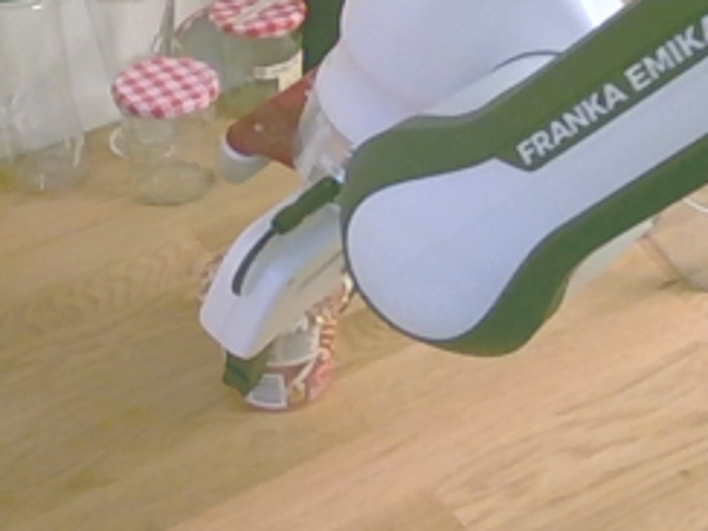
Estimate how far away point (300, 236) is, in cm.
56.8
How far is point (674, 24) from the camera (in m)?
0.345
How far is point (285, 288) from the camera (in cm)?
56.9
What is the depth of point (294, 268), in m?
0.560
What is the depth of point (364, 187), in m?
0.444
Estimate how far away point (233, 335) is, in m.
0.589
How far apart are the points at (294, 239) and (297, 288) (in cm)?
3.7
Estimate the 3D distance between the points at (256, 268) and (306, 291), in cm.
5.7
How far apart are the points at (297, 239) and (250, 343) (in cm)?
6.3
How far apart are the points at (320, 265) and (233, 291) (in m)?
0.057
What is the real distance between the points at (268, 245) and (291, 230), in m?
0.019
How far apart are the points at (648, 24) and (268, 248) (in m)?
0.243
